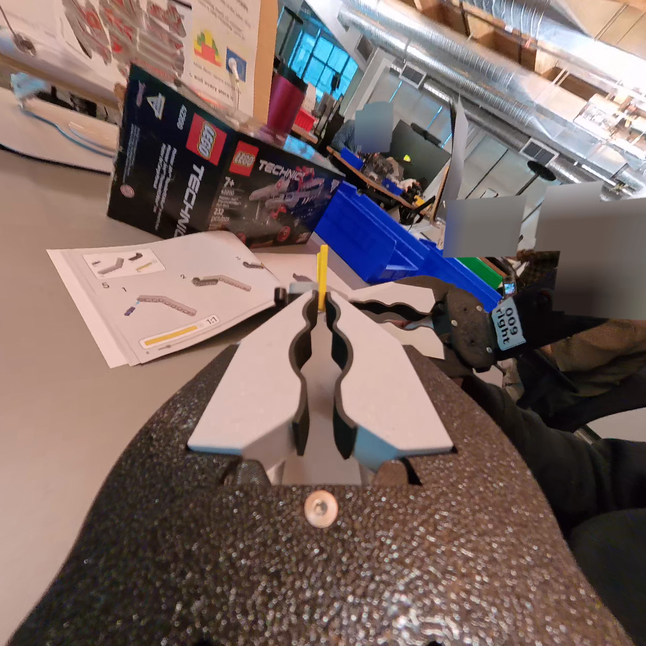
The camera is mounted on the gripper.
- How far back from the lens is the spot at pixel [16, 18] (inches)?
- 8.3 inches
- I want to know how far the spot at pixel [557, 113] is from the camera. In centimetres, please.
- 407.2 centimetres
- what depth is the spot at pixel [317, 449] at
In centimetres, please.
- 22.3 centimetres
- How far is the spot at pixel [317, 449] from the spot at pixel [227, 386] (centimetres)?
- 16.8 centimetres
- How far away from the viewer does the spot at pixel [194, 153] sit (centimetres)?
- 25.9 centimetres
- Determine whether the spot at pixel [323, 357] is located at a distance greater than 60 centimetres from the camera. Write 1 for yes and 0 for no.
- 0
